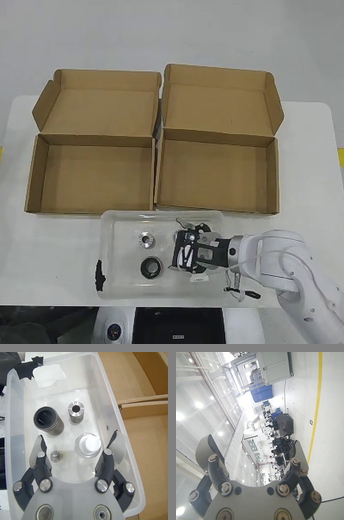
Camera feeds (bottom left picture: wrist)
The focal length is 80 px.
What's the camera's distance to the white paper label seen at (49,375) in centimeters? 16.9
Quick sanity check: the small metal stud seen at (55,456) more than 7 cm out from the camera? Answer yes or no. Yes
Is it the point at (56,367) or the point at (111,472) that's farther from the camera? point at (56,367)
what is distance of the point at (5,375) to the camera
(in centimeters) 25.3
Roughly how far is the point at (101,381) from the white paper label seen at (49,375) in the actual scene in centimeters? 12.8
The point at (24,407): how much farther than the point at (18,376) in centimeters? 6.2
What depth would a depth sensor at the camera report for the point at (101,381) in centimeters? 14.5
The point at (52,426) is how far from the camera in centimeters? 14.7
